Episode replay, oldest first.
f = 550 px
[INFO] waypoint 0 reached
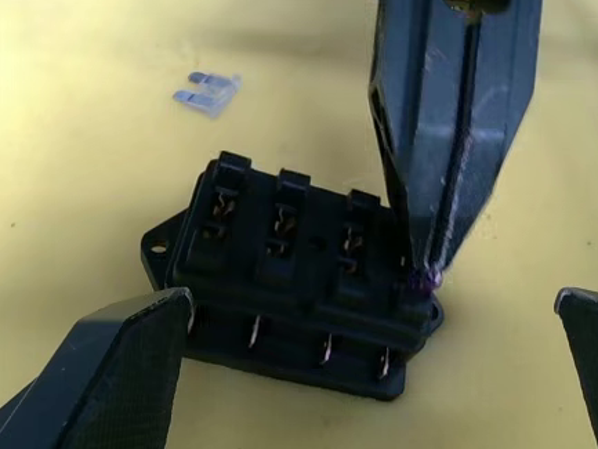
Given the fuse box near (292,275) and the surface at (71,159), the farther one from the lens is the surface at (71,159).
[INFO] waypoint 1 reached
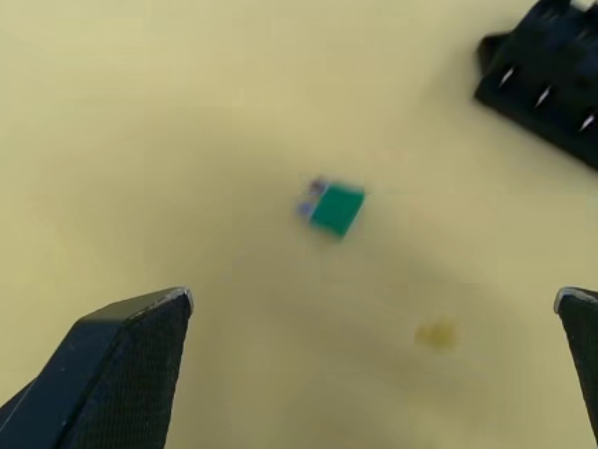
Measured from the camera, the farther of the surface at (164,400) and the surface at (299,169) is the surface at (299,169).
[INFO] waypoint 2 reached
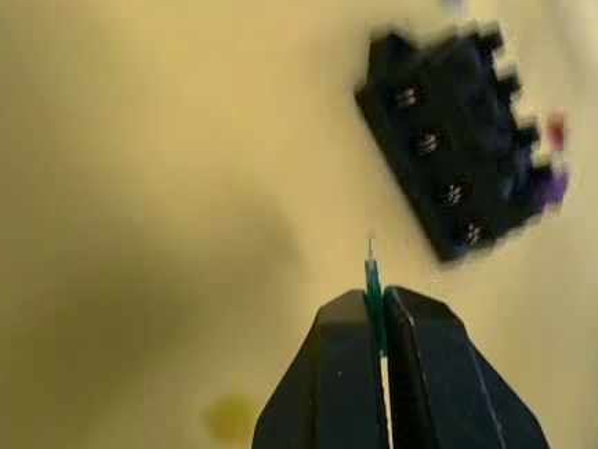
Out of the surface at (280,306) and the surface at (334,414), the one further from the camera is the surface at (280,306).
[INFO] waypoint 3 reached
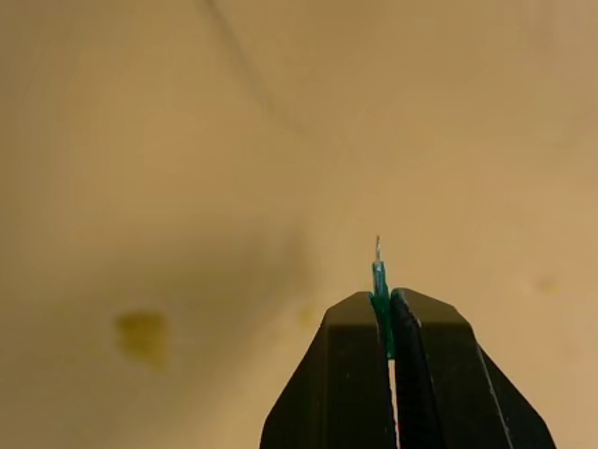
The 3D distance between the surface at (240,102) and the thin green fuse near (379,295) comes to 5.2 cm.
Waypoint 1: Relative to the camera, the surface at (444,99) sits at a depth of 20.9 cm.
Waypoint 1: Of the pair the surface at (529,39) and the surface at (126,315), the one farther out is the surface at (529,39).
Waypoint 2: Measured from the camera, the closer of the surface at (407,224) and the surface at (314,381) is the surface at (314,381).
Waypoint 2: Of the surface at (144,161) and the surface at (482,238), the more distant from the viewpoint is the surface at (482,238).
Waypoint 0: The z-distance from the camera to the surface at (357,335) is 12.1 cm.
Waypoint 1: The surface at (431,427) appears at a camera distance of 13.4 cm.
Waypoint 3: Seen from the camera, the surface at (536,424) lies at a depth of 6.5 cm.
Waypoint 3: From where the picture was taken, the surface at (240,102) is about 11.9 cm away.
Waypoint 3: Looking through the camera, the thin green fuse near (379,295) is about 9.9 cm away.
